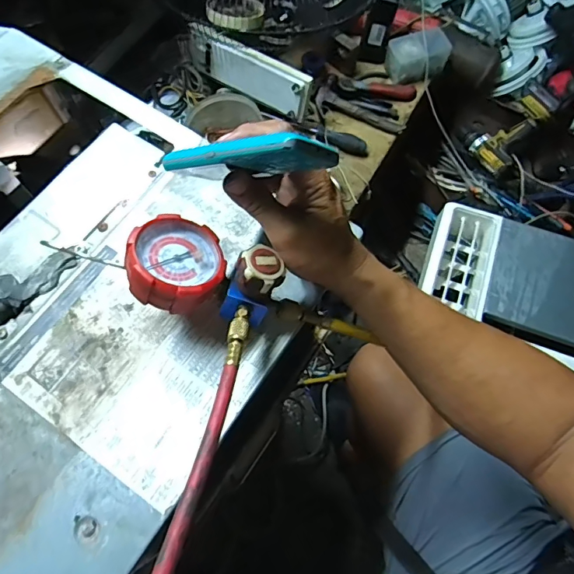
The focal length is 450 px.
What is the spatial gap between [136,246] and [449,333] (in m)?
0.255

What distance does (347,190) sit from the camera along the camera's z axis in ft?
3.143

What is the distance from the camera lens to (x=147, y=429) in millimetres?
360

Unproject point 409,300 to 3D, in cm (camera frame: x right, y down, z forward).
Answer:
(9.9, 1.1, 36.2)

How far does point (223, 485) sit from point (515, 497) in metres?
0.369

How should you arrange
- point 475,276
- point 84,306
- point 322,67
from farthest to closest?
point 322,67
point 475,276
point 84,306

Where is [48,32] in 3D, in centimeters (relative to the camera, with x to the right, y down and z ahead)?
(-52.2, -55.8, 98.6)

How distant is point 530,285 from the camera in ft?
2.668

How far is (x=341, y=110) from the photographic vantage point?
1005 mm

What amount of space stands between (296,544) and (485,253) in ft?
2.332

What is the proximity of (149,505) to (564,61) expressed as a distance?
4.611ft

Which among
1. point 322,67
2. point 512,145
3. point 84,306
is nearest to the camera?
point 84,306

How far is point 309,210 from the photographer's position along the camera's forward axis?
0.328 meters

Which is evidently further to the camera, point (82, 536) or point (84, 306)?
point (84, 306)

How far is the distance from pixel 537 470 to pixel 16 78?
0.644 meters

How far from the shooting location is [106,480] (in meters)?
0.345

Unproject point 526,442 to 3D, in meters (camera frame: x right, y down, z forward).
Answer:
(0.194, 0.126, 0.365)

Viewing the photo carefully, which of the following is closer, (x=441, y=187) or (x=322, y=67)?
(x=322, y=67)

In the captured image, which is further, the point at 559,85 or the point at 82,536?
the point at 559,85

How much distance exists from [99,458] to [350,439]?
825 mm

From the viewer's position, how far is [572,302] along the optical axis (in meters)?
0.814

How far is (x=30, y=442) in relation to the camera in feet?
1.169

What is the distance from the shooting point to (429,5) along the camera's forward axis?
3.999ft
